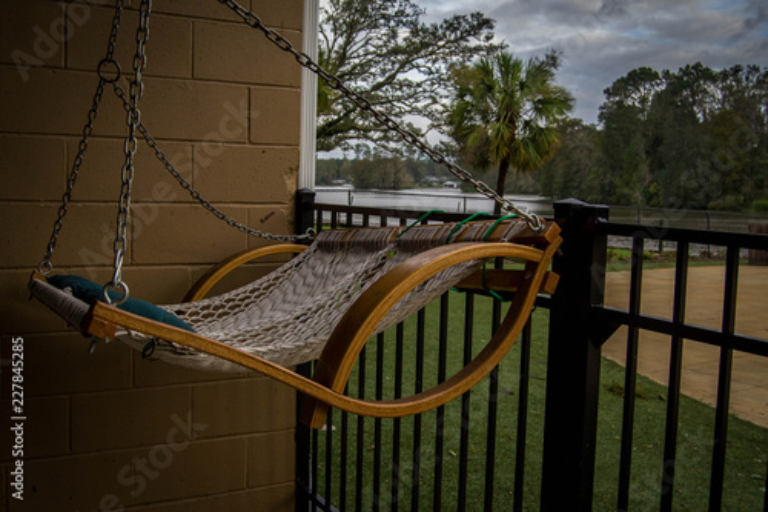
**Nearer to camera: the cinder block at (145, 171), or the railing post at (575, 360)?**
The railing post.

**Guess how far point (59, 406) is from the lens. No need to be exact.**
Approximately 3.0 m.

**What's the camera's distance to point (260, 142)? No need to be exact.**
Approximately 3.2 m.

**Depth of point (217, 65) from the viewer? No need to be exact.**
Approximately 3.1 m.

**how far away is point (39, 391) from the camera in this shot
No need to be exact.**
Approximately 2.9 m.

